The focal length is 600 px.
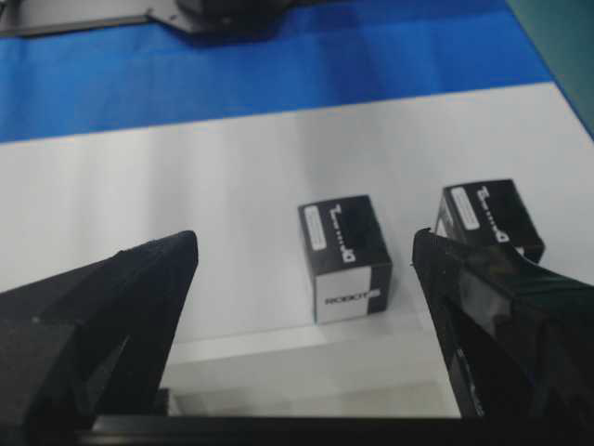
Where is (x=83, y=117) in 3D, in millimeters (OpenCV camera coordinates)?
(-229, -125, 661)

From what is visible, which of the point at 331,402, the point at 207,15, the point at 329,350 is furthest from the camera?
the point at 207,15

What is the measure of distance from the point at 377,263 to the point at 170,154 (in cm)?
22.6

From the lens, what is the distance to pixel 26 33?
2.514 feet

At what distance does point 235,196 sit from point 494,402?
36.4 cm

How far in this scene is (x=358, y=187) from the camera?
1.547 ft

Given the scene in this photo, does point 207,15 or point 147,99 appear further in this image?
point 207,15

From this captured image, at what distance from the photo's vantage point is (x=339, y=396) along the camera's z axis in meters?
0.439

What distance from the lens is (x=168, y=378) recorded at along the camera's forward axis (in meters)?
0.394

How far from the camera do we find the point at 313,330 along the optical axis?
1.288ft

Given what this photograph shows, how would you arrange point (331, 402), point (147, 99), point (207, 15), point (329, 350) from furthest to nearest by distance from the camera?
point (207, 15) > point (147, 99) > point (331, 402) > point (329, 350)

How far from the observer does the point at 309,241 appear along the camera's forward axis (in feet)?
1.221

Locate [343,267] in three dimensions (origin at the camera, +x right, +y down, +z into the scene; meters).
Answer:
(0.030, 0.021, 0.357)

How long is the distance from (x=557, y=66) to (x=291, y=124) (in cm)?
36.1

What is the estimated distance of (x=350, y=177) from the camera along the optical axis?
478 mm

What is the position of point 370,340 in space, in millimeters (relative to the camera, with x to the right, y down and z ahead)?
(50, 70, 390)

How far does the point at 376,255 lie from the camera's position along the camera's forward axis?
14.23 inches

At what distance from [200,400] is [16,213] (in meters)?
0.208

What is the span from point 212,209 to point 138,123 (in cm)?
23.8

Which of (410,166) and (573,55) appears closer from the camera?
(410,166)

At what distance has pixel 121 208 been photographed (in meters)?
0.468

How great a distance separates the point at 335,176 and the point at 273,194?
5.2 centimetres

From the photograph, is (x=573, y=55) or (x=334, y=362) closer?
(x=334, y=362)
